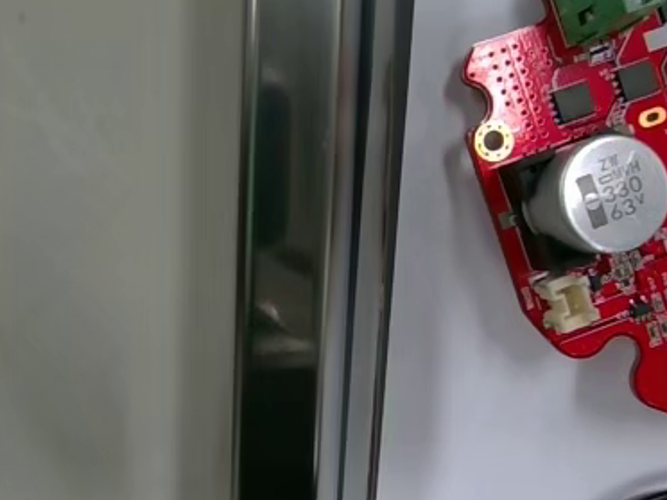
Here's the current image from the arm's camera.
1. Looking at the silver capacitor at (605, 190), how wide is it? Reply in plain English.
I'd say 1.7 centimetres.
